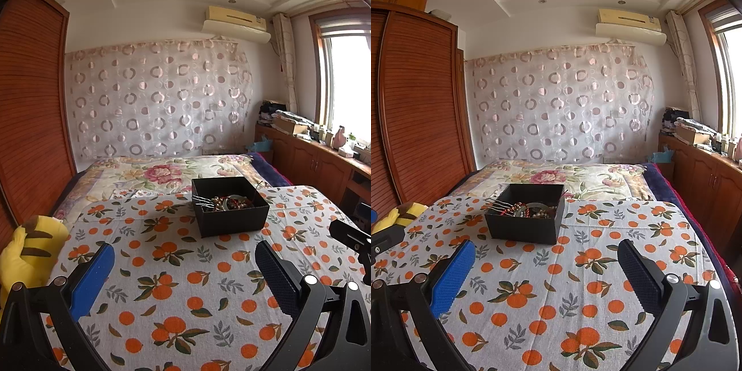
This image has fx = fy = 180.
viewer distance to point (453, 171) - 118.6 cm.
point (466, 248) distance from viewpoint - 9.2 cm.
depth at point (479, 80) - 186.7 cm.
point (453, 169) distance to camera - 118.0 cm.
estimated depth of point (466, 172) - 135.6 cm.
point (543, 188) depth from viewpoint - 38.5 cm.
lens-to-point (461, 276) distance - 7.9 cm.
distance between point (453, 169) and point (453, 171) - 1.6 cm.
